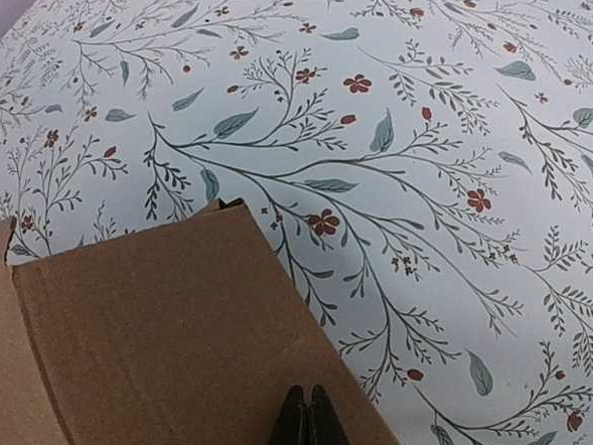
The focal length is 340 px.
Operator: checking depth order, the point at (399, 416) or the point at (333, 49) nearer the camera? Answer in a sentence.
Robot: That's the point at (399, 416).
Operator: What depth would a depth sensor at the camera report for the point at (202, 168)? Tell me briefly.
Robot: Depth: 205 mm.
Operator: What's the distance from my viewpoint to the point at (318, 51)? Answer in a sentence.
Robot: That's 221 mm.
